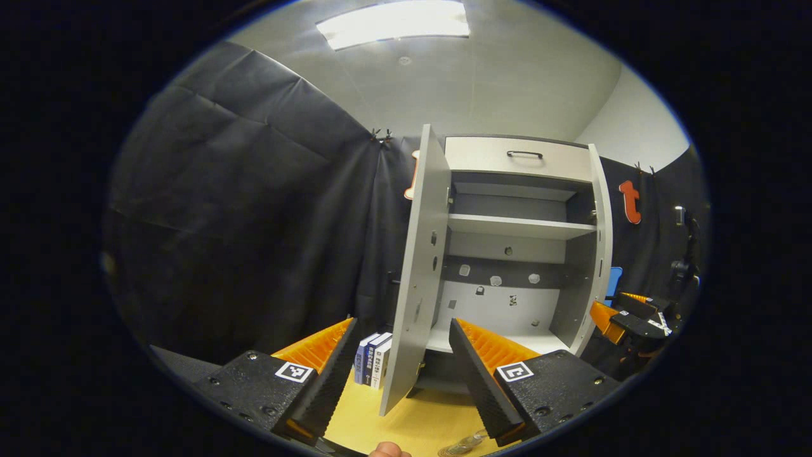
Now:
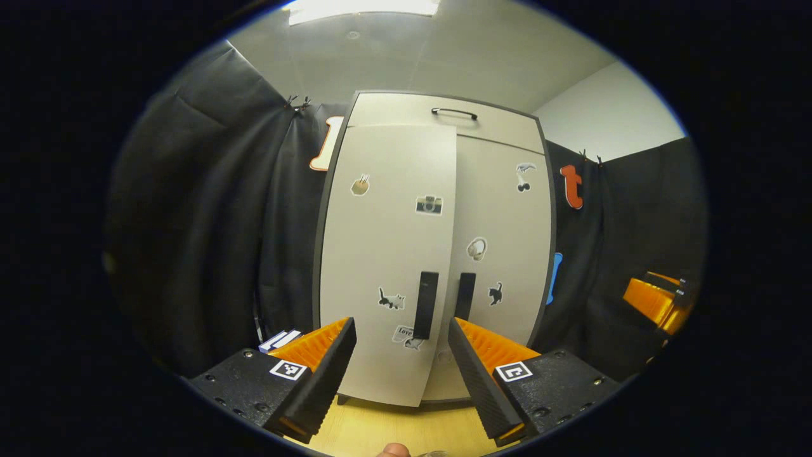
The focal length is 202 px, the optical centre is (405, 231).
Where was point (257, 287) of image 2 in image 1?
[354, 297]
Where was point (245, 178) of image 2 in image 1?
[349, 206]
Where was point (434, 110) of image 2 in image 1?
[509, 153]
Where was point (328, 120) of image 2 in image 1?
[414, 154]
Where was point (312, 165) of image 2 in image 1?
[406, 195]
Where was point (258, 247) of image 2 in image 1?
[360, 263]
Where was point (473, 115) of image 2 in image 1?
[539, 155]
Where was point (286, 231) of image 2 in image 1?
[386, 251]
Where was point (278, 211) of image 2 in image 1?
[379, 234]
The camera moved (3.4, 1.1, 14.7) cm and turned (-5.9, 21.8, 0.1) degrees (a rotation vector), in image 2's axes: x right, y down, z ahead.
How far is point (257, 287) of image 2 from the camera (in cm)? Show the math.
Same point in image 1: (354, 297)
Lens distortion: too large to triangulate
Estimated depth ≈ 62.2 cm
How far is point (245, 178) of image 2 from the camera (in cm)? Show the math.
Same point in image 1: (349, 206)
Lens distortion: too large to triangulate
Estimated depth ≈ 54.5 cm
